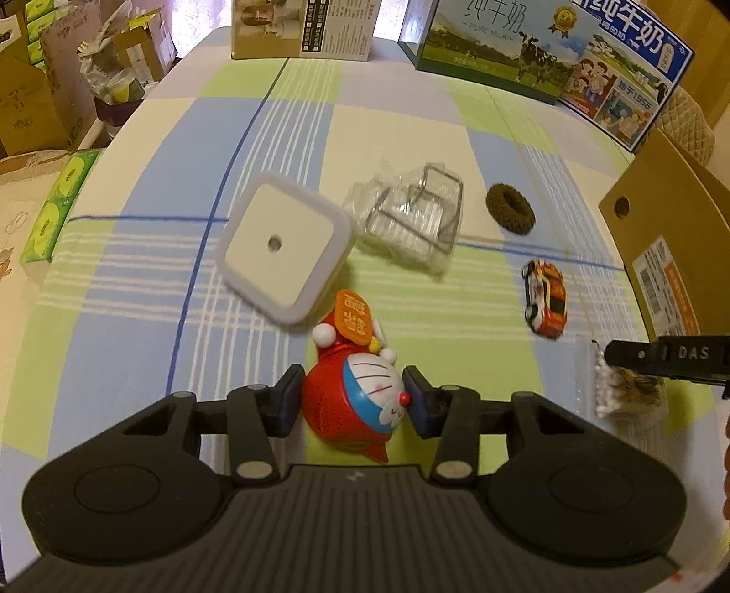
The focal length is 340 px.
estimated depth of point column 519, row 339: 19.9 centimeters.
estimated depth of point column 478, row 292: 21.1 centimeters.
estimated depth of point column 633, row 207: 24.8 centimeters.
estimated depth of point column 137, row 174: 21.3 centimeters.
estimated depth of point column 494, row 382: 18.1 centimeters.
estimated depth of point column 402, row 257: 21.1 centimeters.
